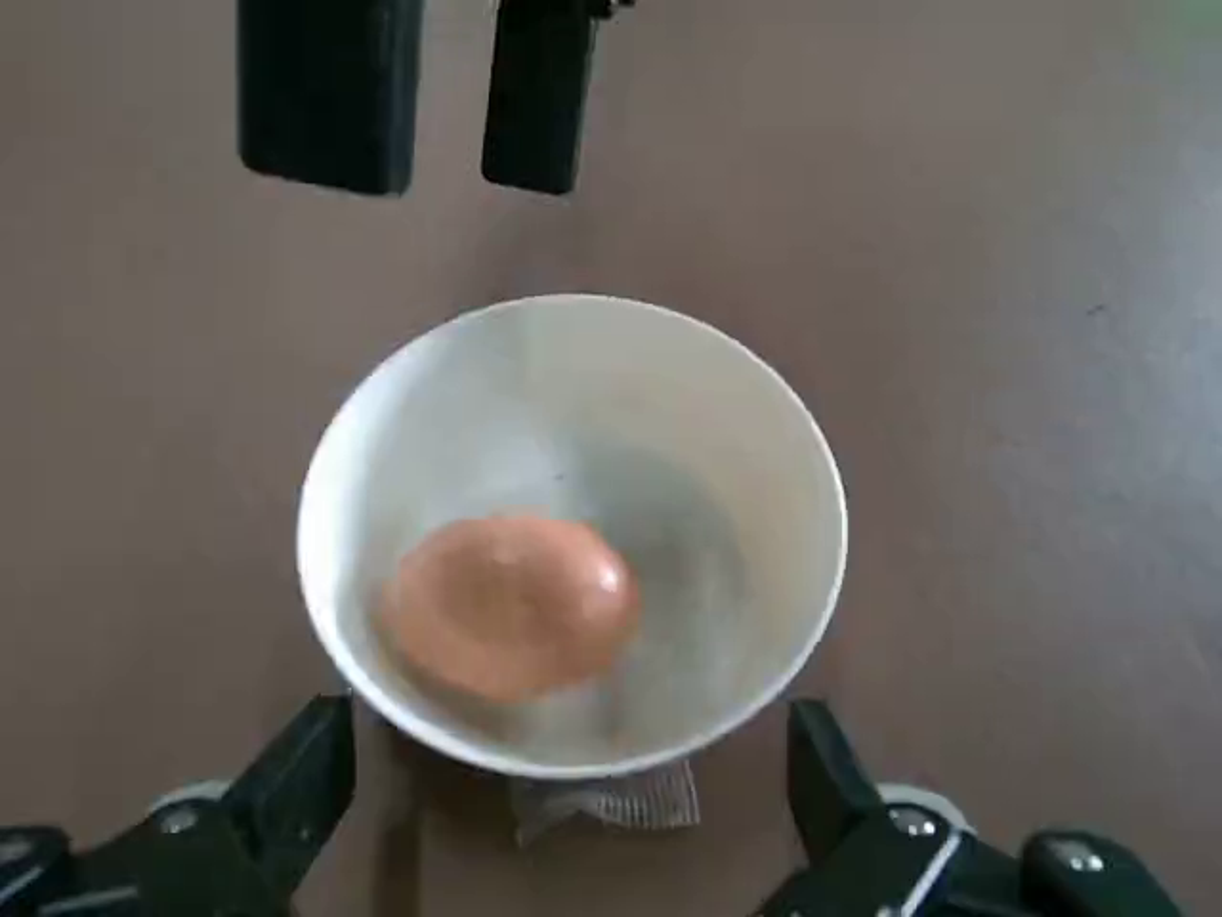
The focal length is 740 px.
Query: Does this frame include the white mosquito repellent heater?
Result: No.
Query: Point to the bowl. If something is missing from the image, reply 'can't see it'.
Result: (573,381)
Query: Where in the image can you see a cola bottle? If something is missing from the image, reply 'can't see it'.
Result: can't see it
